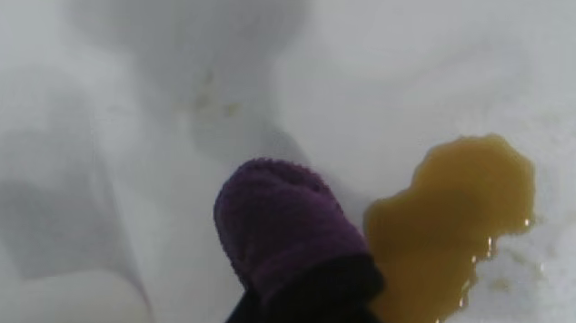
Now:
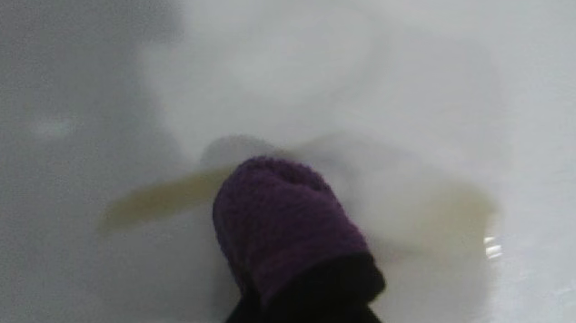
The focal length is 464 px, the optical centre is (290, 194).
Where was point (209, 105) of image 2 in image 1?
out of view
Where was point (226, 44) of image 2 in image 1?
out of view
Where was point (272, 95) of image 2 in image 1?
out of view
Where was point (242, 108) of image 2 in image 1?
out of view
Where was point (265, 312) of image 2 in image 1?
on the gripper
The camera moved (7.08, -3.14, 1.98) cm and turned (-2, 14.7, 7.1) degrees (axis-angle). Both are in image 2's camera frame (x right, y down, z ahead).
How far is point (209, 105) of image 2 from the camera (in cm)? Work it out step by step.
Same point in image 1: out of view, so can't triangulate
Estimated depth ≈ 12.7 cm
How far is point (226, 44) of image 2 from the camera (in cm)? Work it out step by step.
Same point in image 1: out of view, so can't triangulate
Estimated depth ≈ 12.6 cm
